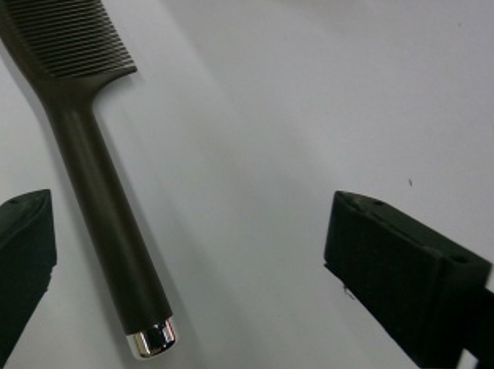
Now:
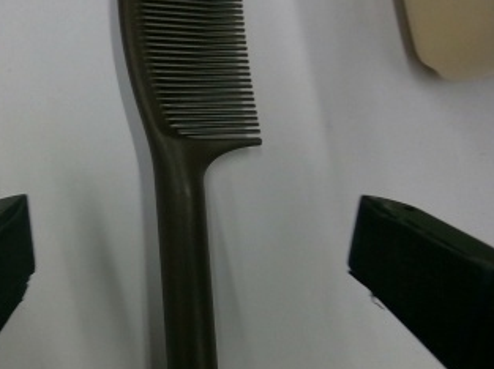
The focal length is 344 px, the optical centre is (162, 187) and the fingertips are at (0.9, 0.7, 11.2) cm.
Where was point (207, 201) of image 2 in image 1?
[103, 132]
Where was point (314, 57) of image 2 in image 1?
out of view
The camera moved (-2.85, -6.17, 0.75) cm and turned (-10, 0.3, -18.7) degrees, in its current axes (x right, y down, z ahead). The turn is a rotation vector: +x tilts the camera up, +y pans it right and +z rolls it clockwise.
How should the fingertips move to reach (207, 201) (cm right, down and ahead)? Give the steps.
Match in image 1: (103, 132)
Lens distortion: small
Without the rotation = (103, 132) rotated by (10, -0.3, 18.7) degrees = (130, 51)
Disparity in y = 51 - 201 = -150 px
Pixels from centre = 51 - 187 = -136 px
Depth = (focal length × move down - pixels from centre × move ahead) / disparity = (344 × (-6.17) - (-136) × 0.75) / (-150) = (-2122.48 - (-102)) / (-150) = -2020.48 / (-150) = 13.5 cm
Right of the camera = (x - centre x) × depth / focal length = (207 - 162) × 13.5 / 344 = 1.8 cm
Down from the camera = (y - centre y) × depth / focal length = (201 - 187) × 13.5 / 344 = 0.5 cm
Offset = (right, down, depth) - fingertips = (1.8, 0.5, 13.5) - (0.9, 0.7, 11.2) = (0.9, -0.2, 2.3) cm
Would closing now pinch that exact spot? no
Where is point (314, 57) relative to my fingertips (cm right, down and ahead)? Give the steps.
Match in image 1: out of view, so can't triangulate
Estimated depth ≈ 14.9 cm
Right of the camera = (x - centre x) × depth / focal length = (314 - 162) × 14.9 / 344 = 6.6 cm
Down from the camera = (y - centre y) × depth / focal length = (57 - 187) × 14.9 / 344 = -5.6 cm
Offset = (right, down, depth) - fingertips = (6.6, -5.6, 14.9) - (0.9, 0.7, 11.2) = (5.7, -6.3, 3.7) cm
Would closing now pinch that exact spot? no
